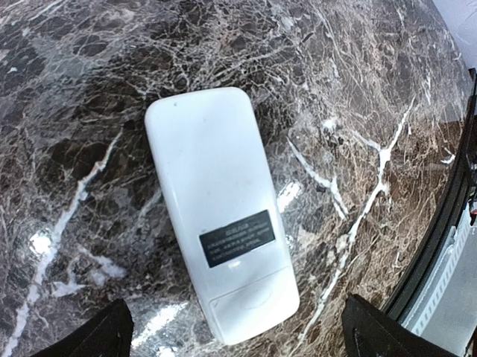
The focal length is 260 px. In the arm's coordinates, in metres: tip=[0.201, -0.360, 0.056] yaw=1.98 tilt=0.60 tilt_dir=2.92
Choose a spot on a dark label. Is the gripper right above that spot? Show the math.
Dark label: at (226, 243)
Going straight down, the gripper lands at: (218, 293)
Gap right in the image ~ 0.004 m
Gap up in the image ~ 0.025 m
Image right, in the arm's axes = (cos(yaw), sin(yaw)) = (cos(1.98), sin(1.98)) = (-0.398, 0.917)
Image up, in the arm's axes = (-sin(yaw), cos(yaw)) = (-0.917, -0.398)
Move = gap right * image right + gap up * image up = 0.004 * (-0.398, 0.917) + 0.025 * (-0.917, -0.398) = (-0.025, -0.006) m
Goal = tip + move = (0.201, -0.360) + (-0.025, -0.006) = (0.176, -0.366) m
Length of the move = sqrt((-0.025)**2 + (-0.006)**2) = 0.026 m
Lined up (within 0.02 m)? 0.026 >= 0.02, so no
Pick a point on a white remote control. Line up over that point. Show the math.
White remote control: at (206, 144)
Going straight down, the gripper lands at: (218, 293)
Gap right in the image ~ -0.005 m
Gap up in the image ~ 0.072 m
Image right, in the arm's axes = (cos(yaw), sin(yaw)) = (cos(1.98), sin(1.98)) = (-0.398, 0.917)
Image up, in the arm's axes = (-sin(yaw), cos(yaw)) = (-0.917, -0.398)
Move = gap right * image right + gap up * image up = -0.005 * (-0.398, 0.917) + 0.072 * (-0.917, -0.398) = (-0.064, -0.033) m
Goal = tip + move = (0.201, -0.360) + (-0.064, -0.033) = (0.137, -0.393) m
Length of the move = sqrt((-0.064)**2 + (-0.033)**2) = 0.072 m
Lined up before the move (within 0.02 m)? 0.072 >= 0.02, so no
